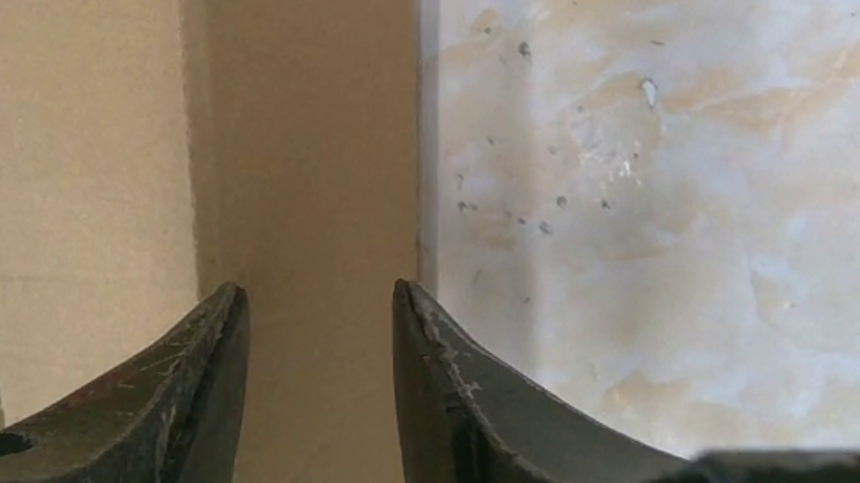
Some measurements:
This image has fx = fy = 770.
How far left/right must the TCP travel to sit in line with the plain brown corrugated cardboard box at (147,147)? Left: 3.3 centimetres.
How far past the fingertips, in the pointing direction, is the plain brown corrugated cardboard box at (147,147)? 2.3 centimetres.
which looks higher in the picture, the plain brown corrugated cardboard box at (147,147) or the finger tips The plain brown corrugated cardboard box at (147,147).
